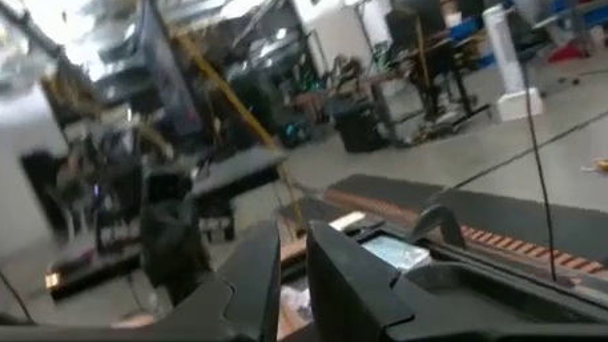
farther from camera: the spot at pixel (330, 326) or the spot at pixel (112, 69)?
The spot at pixel (112, 69) is the farther one.
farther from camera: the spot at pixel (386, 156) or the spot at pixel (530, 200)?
The spot at pixel (386, 156) is the farther one.
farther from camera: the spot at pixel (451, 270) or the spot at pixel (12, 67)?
The spot at pixel (12, 67) is the farther one.
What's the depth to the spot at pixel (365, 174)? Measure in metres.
Around 4.18 metres.
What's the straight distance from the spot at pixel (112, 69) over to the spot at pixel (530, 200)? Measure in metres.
The distance is about 3.69 metres.
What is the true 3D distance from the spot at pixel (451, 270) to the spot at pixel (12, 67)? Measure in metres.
approx 4.29 metres
